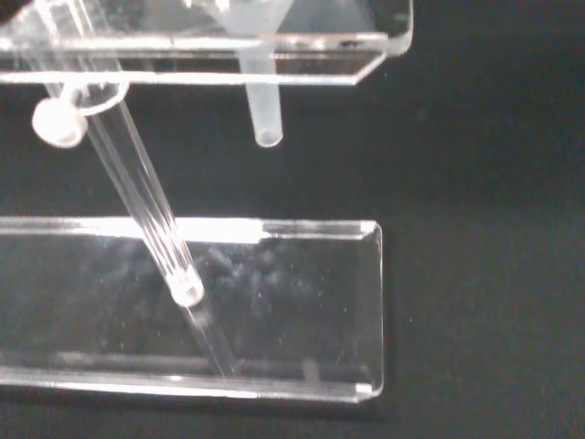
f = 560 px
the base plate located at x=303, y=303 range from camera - 282 millimetres.
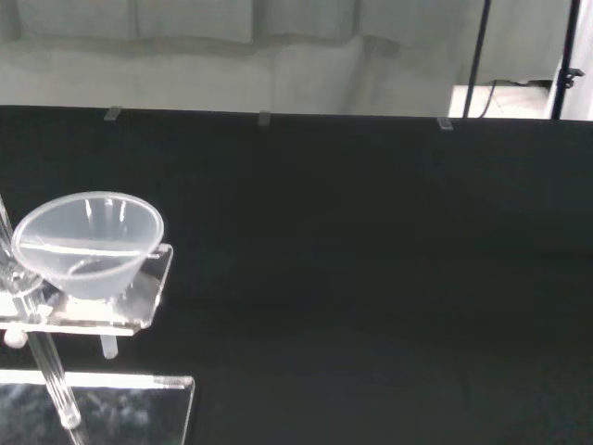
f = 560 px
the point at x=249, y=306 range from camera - 611 millimetres.
